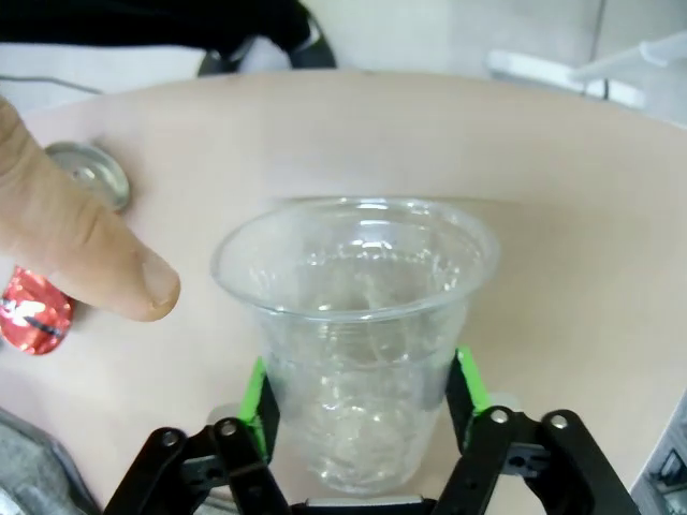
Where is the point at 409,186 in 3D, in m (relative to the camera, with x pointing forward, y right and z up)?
(0.158, 0.029, 0.034)

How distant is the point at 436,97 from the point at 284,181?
2.90 inches

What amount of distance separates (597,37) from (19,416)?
1.360 m

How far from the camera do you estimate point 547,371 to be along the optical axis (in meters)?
0.174

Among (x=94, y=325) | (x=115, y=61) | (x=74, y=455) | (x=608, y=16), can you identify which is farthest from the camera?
(x=115, y=61)

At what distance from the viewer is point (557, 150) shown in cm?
14.4

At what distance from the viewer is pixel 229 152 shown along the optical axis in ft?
0.546

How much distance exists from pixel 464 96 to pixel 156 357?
0.689ft

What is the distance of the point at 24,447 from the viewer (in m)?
0.246

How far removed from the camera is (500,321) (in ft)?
0.559

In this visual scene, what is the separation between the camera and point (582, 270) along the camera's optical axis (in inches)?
6.18

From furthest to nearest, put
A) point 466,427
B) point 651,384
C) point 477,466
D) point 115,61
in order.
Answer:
point 115,61 → point 651,384 → point 466,427 → point 477,466

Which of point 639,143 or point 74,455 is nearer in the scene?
point 639,143

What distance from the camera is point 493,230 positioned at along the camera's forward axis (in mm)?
158

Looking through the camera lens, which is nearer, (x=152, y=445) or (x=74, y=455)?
(x=152, y=445)

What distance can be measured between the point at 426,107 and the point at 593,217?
0.089 meters

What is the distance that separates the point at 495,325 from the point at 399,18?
2.980 feet

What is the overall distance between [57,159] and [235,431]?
0.504 ft

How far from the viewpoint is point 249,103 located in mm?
158

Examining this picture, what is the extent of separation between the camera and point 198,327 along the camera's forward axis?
0.197 metres

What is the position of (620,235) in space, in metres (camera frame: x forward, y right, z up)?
(0.149, 0.130, 0.016)

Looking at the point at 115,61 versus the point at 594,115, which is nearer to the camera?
the point at 594,115

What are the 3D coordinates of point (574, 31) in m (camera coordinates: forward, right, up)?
(0.768, 0.621, 0.630)
